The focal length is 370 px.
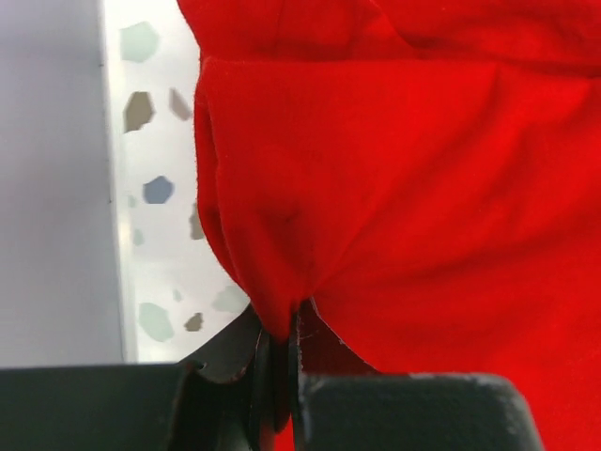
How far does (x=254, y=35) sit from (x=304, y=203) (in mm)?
65

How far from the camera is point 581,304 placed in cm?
16.2

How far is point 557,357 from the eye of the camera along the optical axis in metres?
0.170

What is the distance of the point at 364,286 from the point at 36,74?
0.160 meters

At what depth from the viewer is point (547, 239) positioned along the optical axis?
15.2 cm

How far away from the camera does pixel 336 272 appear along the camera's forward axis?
14.9cm

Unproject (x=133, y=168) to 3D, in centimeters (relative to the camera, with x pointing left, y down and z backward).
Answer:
(7.8, -2.7, -16.5)

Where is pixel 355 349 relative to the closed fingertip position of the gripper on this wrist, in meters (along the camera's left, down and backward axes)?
(-0.030, 0.029, -0.014)

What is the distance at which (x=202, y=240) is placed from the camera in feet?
0.570

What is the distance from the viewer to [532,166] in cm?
14.2

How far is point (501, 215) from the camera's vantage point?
0.147 metres

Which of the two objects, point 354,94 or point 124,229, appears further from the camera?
point 124,229

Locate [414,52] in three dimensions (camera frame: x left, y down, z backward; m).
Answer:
(-0.041, -0.067, -0.138)

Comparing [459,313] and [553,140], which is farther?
[459,313]

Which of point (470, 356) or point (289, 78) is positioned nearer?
point (289, 78)

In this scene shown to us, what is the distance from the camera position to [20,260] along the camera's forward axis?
16.9 centimetres

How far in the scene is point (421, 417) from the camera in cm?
3.1

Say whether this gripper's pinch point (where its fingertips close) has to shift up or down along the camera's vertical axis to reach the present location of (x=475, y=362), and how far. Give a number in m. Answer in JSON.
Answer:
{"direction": "down", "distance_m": 0.037}

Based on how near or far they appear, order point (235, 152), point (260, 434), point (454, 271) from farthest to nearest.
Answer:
1. point (454, 271)
2. point (235, 152)
3. point (260, 434)

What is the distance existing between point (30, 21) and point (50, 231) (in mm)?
87

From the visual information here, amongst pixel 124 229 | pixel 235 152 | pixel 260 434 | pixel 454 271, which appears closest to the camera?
pixel 260 434

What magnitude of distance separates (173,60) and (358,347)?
0.145m

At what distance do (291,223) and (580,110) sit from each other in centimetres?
11.8

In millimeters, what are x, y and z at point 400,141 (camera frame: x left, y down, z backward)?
(-35, -33, -137)

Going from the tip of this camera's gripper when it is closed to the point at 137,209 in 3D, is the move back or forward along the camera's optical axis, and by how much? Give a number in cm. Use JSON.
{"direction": "forward", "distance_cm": 2.4}

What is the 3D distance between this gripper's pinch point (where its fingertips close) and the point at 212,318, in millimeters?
60

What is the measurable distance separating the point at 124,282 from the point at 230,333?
0.119m
